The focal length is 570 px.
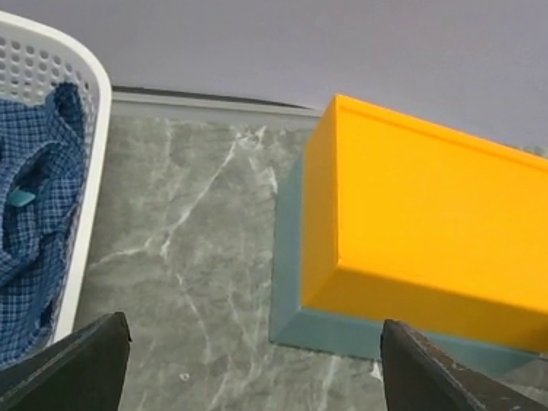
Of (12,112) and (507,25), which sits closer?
(12,112)

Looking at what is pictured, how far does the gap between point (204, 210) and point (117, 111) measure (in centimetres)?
15.1

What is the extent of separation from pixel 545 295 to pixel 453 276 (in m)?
0.083

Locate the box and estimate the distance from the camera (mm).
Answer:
(439, 223), 433 mm

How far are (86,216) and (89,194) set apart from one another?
19 mm

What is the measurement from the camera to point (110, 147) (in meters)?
0.554

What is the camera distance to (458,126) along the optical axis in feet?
2.483

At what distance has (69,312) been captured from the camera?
0.363 meters

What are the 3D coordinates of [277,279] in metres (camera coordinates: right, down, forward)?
(0.003, 0.067, 0.512)

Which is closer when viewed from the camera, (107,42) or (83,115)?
(83,115)

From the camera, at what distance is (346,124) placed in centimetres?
45.8

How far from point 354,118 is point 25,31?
28.2 cm

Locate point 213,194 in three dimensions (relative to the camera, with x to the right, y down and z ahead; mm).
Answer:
(-59, -10, 563)

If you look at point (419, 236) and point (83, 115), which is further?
point (83, 115)

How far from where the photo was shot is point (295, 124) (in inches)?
26.31

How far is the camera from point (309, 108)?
699 millimetres

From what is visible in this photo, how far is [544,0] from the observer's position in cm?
60.8

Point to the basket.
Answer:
(92, 77)

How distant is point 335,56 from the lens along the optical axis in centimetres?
63.6
